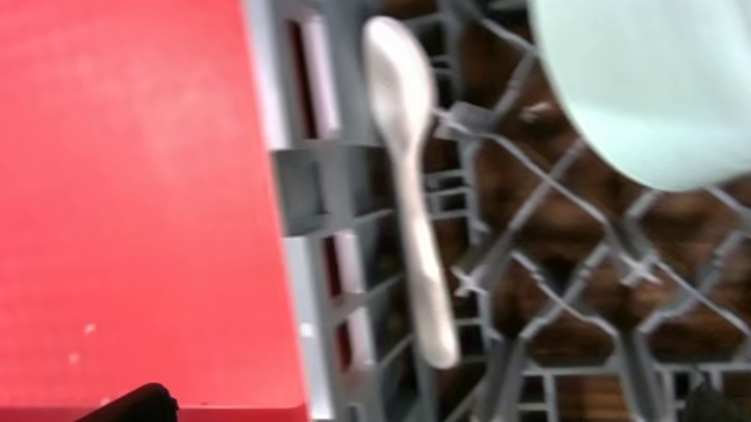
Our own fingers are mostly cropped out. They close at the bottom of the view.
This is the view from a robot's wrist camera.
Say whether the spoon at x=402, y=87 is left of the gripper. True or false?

True

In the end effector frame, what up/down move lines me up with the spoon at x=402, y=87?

Nudge it 0.028 m up.

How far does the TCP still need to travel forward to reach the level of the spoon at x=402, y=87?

Close to 0.151 m.

